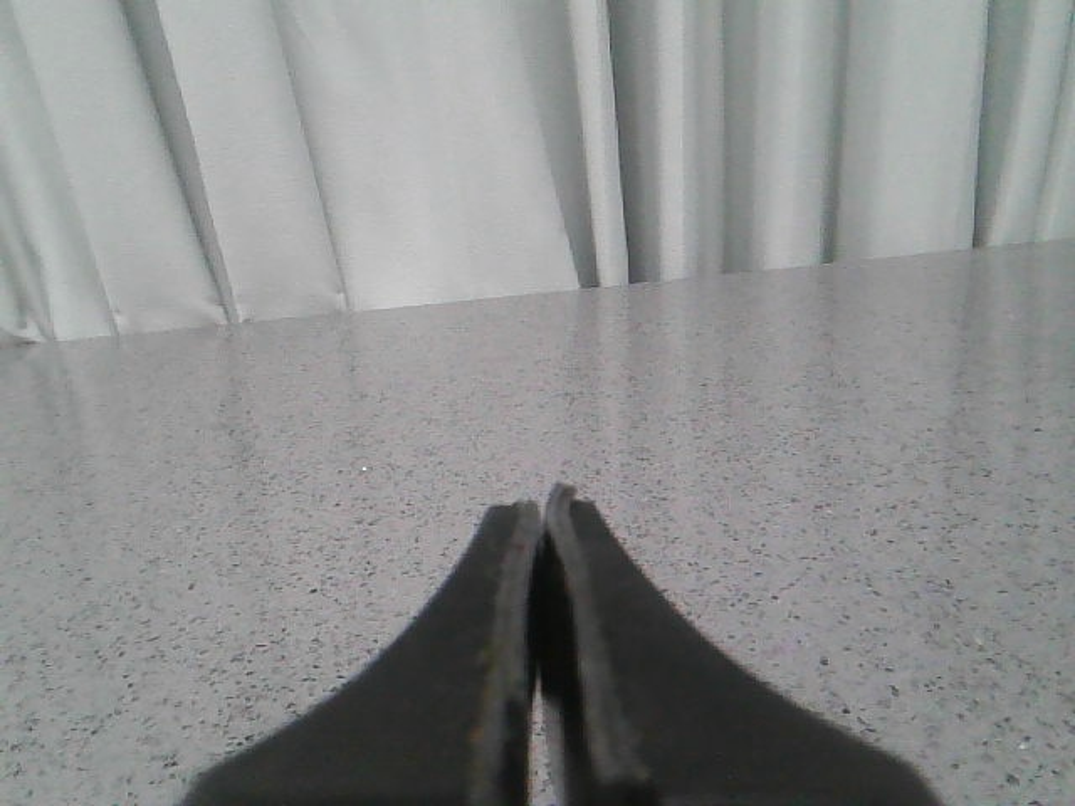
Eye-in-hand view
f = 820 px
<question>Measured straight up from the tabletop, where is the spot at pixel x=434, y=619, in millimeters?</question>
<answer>115 mm</answer>
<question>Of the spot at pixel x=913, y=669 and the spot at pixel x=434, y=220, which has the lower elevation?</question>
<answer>the spot at pixel x=913, y=669</answer>
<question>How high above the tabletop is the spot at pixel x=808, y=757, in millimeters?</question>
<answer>118 mm</answer>
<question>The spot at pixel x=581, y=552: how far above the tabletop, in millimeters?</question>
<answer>111 mm</answer>
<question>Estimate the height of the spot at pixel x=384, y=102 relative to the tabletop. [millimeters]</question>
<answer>163 mm</answer>
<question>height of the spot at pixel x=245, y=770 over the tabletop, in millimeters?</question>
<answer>122 mm</answer>
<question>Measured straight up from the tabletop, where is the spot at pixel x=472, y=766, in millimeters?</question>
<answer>120 mm</answer>
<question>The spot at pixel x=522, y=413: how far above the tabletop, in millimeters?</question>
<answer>0 mm</answer>
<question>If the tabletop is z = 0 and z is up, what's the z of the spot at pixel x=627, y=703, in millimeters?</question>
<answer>118 mm</answer>
